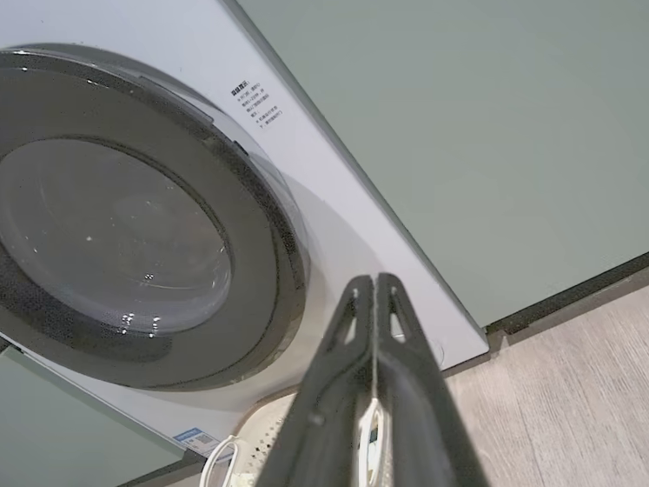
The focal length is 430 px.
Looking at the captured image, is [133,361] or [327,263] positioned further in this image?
[133,361]

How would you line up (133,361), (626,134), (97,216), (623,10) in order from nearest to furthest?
(623,10), (626,134), (97,216), (133,361)

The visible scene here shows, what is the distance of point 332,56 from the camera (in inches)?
15.61

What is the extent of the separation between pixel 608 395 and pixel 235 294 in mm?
483

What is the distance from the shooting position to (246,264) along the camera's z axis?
0.510m

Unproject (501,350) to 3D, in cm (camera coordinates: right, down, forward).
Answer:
(27.6, 16.9, 64.0)

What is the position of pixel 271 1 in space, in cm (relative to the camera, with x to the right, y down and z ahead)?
(-4.7, -21.4, 37.5)

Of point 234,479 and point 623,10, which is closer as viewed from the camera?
point 623,10

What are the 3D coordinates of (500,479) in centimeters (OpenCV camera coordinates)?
(21.7, 29.4, 50.7)

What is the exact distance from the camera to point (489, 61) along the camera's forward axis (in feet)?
1.266

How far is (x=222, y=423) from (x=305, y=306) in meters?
0.332

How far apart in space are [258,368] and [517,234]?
393 millimetres

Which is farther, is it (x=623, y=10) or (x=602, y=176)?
(x=602, y=176)

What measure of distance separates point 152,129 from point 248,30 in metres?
0.131

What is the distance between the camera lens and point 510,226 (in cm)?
48.8

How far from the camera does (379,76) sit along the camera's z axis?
403 millimetres

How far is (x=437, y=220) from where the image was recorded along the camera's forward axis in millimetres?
490

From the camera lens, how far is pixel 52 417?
2.632 ft

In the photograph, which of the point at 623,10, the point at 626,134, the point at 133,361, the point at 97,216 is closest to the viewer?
the point at 623,10

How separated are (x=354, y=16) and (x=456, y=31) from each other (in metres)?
0.095

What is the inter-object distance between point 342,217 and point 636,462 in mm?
423

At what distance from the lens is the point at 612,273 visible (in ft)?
1.740

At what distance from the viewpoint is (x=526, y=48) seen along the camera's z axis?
377 millimetres
